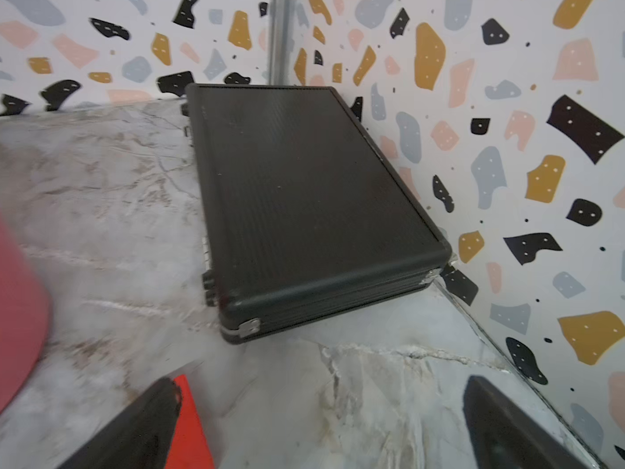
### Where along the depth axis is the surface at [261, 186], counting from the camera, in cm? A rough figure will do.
28 centimetres.

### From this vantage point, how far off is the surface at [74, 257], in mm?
271 millimetres.

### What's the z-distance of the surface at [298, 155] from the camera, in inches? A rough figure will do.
12 inches.

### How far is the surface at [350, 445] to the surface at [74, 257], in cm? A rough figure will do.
27 centimetres.

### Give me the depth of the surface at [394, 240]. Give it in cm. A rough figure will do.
26 centimetres.

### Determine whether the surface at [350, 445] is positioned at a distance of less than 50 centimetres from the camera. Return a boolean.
True

